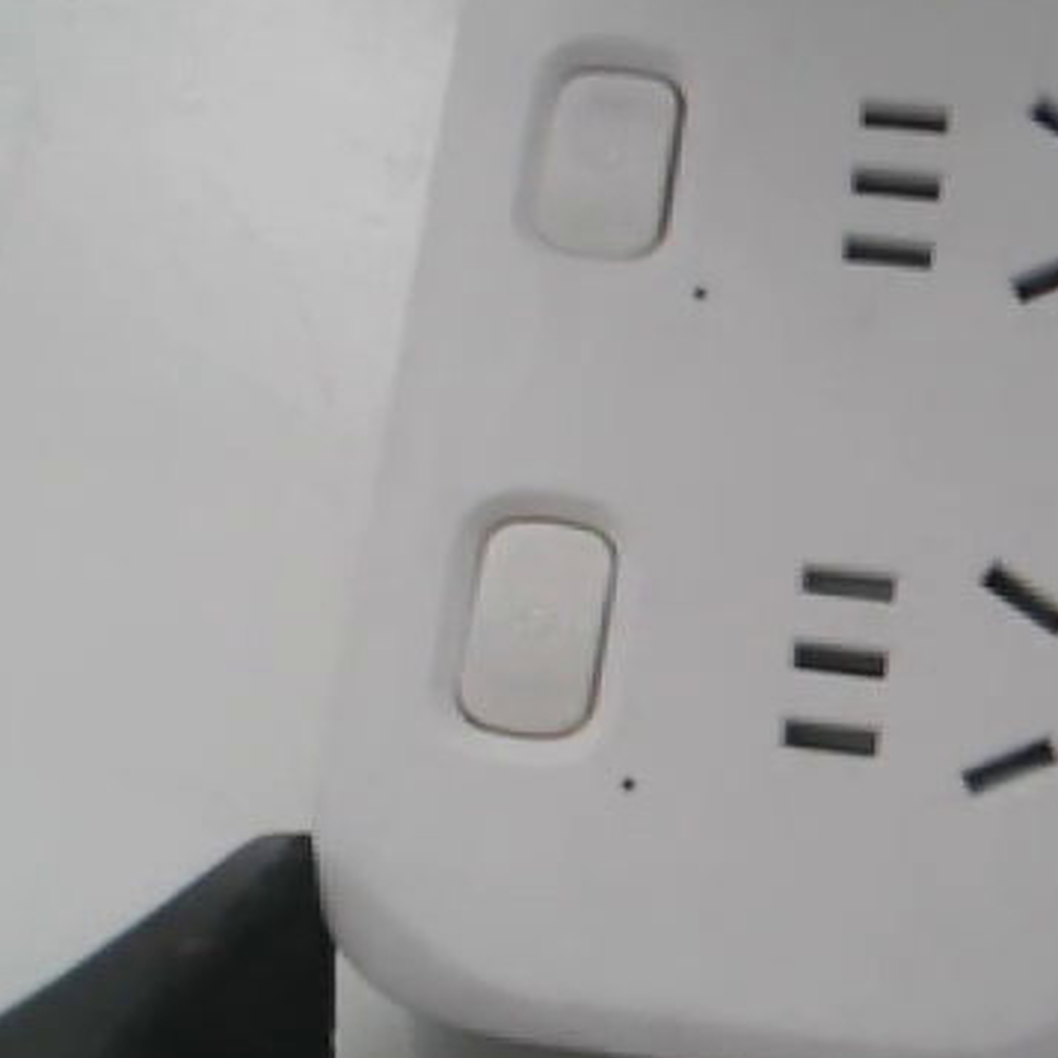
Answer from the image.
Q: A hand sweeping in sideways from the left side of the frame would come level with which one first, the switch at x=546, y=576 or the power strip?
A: The switch
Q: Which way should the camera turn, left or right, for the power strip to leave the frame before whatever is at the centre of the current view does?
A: Left
